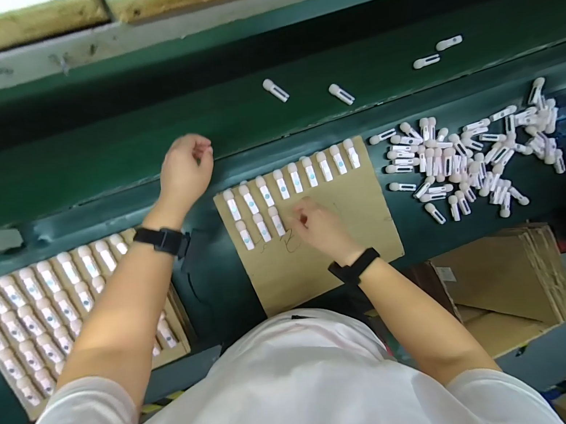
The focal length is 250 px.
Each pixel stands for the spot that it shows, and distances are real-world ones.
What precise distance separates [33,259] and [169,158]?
0.433m

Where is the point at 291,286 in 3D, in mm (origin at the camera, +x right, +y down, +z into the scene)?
(19, 167, 571)

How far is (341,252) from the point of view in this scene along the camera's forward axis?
1.365 ft

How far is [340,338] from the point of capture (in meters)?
0.384

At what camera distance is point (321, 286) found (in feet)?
1.849

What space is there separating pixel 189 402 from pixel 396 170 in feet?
1.925

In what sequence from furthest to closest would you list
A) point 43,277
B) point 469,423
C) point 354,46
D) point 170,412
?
point 354,46 > point 43,277 > point 170,412 > point 469,423

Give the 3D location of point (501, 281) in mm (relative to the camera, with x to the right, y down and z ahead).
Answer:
(720, 230, 834)

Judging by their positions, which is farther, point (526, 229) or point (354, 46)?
point (526, 229)

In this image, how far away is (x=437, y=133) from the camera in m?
0.621

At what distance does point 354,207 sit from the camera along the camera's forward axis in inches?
22.22

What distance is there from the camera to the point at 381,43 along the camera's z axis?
0.621 metres

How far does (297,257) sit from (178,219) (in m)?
0.281

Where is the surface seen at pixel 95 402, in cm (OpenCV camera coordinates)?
(-17.4, 17.7, 23.5)

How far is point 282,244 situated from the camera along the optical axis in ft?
1.841

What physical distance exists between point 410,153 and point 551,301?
63.1cm

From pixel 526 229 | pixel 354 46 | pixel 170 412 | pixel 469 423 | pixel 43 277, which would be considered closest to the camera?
pixel 469 423

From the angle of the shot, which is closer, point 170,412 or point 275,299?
point 170,412

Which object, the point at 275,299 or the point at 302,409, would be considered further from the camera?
the point at 275,299

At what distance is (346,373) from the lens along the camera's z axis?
10.31 inches

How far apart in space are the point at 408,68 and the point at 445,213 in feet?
1.221

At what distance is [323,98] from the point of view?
60.7 cm

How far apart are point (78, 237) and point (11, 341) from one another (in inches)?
9.05
